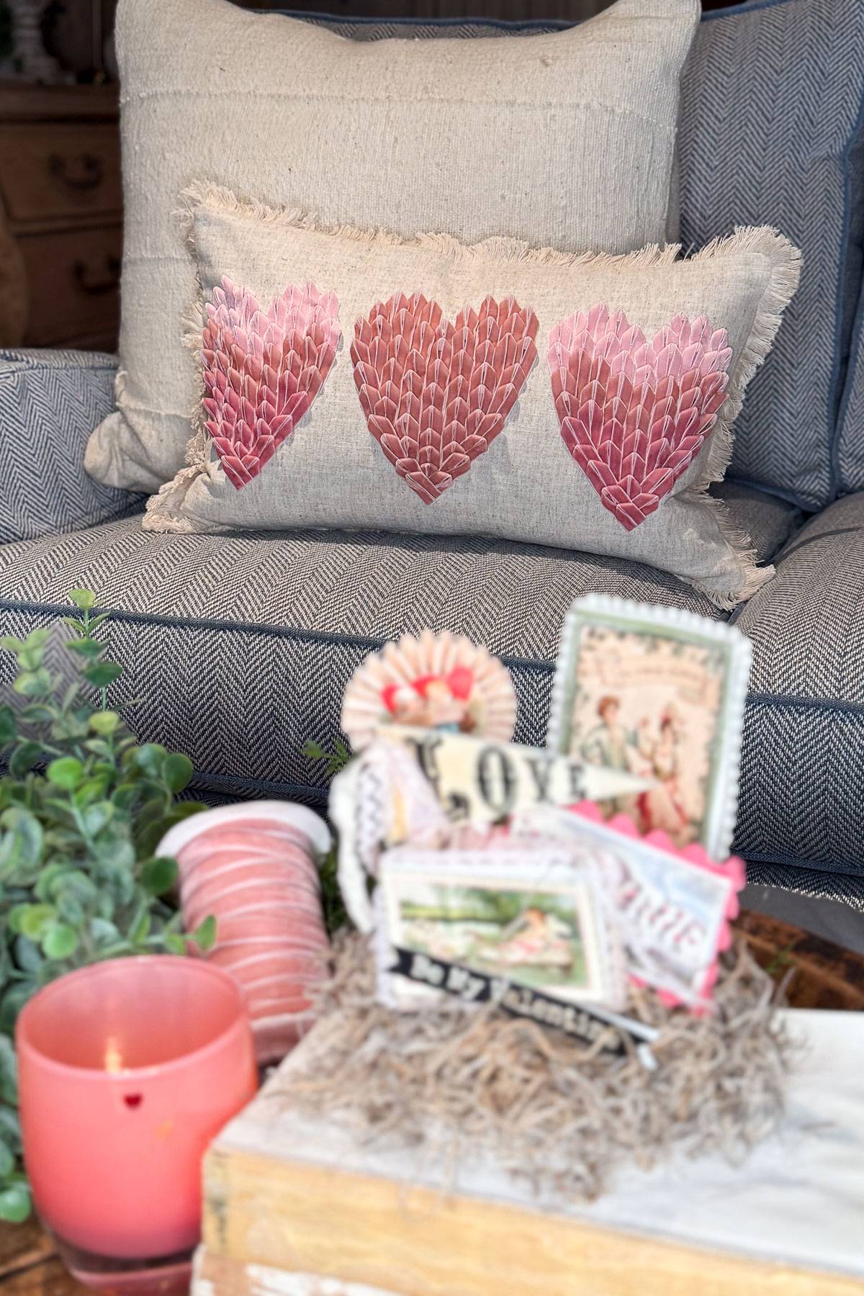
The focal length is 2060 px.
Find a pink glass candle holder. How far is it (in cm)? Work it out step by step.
Position in the image: (129, 1101)
Edges: (88, 1279), (158, 955)
Size in pixels = √((158 − 88)² + (1279 − 955)²) = 331 px
Real size ≈ 13.2 cm
Depth = focal length × real size / size in pixels = 2060 × 13.2 / 331 = 82.2 cm
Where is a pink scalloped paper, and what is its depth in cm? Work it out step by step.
Position in the image: (692, 858)
Edges: (591, 801), (718, 972)
Size in pixels = √((718 − 591)² + (972 − 801)²) = 213 px
Real size ≈ 8.5 cm
Depth = focal length × real size / size in pixels = 2060 × 8.5 / 213 = 82.2 cm
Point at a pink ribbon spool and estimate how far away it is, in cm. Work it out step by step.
Position in the image: (258, 907)
Edges: (235, 806), (289, 1047)
Size in pixels = √((289 − 235)² + (1047 − 806)²) = 247 px
Real size ≈ 11.2 cm
Depth = focal length × real size / size in pixels = 2060 × 11.2 / 247 = 93.4 cm
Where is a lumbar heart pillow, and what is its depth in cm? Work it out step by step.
Position in the image: (471, 389)
Edges: (202, 369), (736, 405)
Size in pixels = √((736 − 202)² + (405 − 369)²) = 535 px
Real size ≈ 41.5 cm
Depth = focal length × real size / size in pixels = 2060 × 41.5 / 535 = 159.8 cm
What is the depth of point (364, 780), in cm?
83.3
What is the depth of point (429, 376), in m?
1.58
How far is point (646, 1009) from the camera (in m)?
0.82
